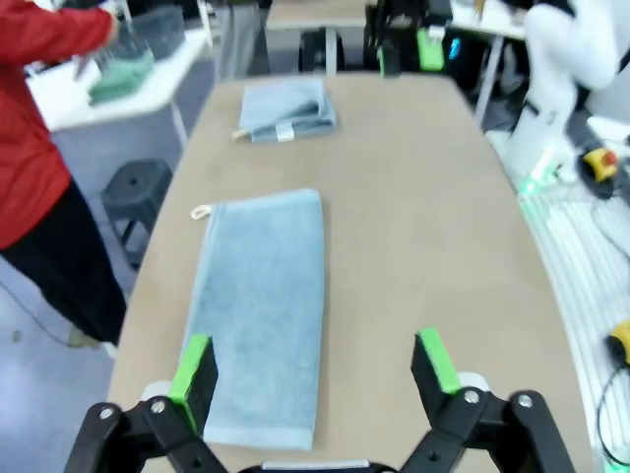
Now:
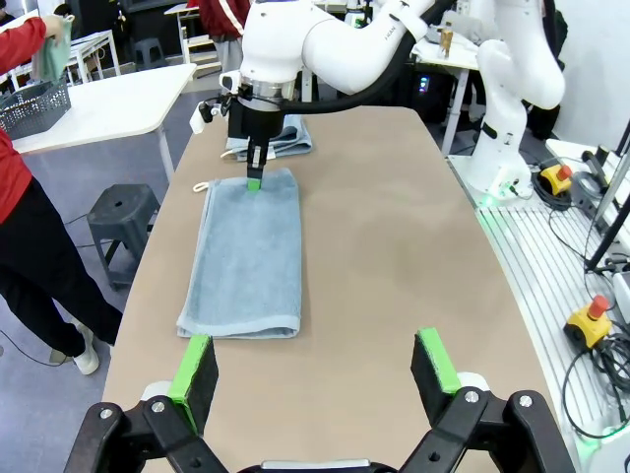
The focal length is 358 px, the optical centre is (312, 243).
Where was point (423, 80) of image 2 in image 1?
[454, 45]
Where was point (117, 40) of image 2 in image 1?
[132, 8]
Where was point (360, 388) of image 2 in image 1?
[385, 428]
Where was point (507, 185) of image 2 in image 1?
[550, 170]
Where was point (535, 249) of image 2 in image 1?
[579, 245]
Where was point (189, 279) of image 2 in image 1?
[194, 289]
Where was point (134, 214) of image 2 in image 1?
[149, 191]
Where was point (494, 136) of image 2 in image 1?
[537, 114]
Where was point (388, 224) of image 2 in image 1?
[423, 222]
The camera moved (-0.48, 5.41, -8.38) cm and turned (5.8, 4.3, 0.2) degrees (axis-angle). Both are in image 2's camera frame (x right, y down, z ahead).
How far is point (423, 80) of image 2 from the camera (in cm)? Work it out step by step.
In image 1: (454, 45)
Lens distortion: too large to triangulate
Estimated depth ≈ 257.0 cm
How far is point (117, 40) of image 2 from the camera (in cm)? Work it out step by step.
In image 1: (132, 8)
Lens distortion: too large to triangulate
Estimated depth ≈ 359.3 cm
